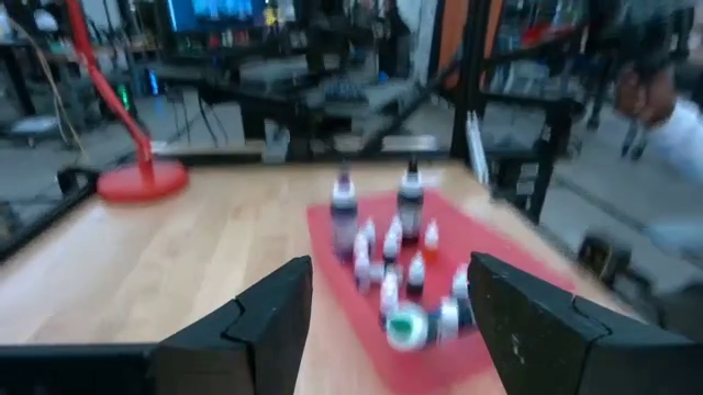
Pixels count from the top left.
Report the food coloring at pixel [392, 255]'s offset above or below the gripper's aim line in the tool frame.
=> down 157 millimeters
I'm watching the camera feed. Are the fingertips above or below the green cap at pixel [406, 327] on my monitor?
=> above
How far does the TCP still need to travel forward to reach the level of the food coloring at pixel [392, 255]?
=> around 293 millimeters
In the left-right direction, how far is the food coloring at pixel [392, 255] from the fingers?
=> right 36 millimeters
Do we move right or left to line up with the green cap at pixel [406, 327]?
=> right
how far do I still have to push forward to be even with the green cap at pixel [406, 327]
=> around 122 millimeters
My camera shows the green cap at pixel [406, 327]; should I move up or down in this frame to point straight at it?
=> down
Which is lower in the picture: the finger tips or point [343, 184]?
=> the finger tips
